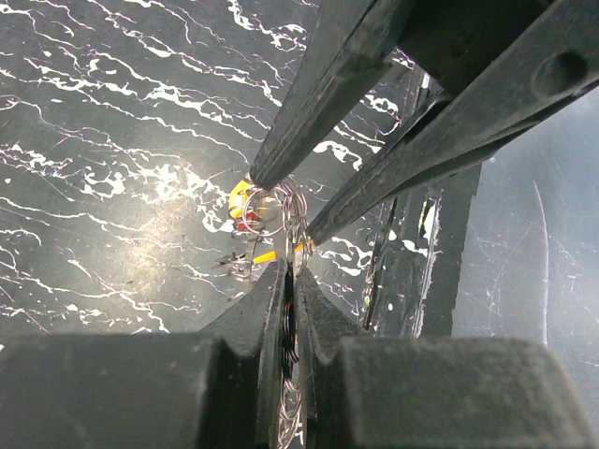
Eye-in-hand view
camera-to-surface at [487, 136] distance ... 9.0 cm.
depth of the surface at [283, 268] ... 13.9 cm.
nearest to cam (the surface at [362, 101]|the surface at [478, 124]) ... The surface at [478, 124].
